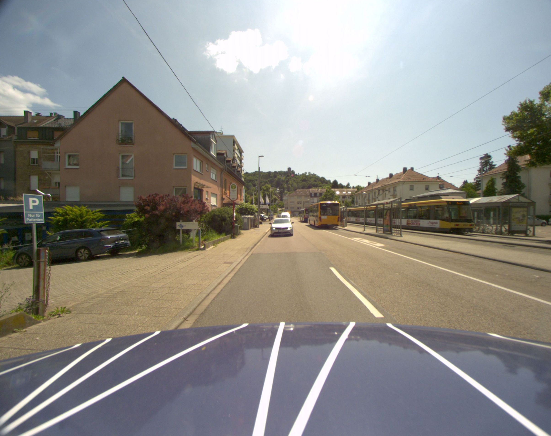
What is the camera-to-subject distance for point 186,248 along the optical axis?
941 cm

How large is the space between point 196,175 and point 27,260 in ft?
54.0

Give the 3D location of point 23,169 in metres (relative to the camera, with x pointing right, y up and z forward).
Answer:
(-34.70, 6.74, 29.95)

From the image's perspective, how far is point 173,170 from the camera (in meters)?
17.6

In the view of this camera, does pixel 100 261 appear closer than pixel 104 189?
Yes

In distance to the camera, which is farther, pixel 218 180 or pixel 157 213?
pixel 218 180

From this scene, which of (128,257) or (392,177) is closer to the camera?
(128,257)

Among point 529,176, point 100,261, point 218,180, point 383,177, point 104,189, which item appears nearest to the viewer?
point 100,261

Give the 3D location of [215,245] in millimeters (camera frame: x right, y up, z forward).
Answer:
(-2963, -1368, 10380)

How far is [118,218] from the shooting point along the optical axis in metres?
18.0

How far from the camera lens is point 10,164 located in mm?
29746

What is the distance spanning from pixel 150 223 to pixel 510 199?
82.9ft

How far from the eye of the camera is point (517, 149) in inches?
555

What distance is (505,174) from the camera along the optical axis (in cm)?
3597

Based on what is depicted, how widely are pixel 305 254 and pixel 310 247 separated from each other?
5.44 ft

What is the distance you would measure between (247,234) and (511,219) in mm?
20844

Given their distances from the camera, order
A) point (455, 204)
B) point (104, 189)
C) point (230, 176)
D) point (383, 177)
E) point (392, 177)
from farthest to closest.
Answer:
point (383, 177) > point (392, 177) > point (230, 176) > point (104, 189) > point (455, 204)

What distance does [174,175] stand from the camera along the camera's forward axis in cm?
1765

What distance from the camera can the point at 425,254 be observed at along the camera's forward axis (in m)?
8.22

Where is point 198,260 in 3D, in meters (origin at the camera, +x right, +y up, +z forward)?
(-2.81, -1.55, 7.71)

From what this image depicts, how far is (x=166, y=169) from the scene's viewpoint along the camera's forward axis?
57.9ft

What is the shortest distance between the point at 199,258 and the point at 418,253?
28.8 feet

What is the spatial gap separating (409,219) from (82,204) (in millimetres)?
30197
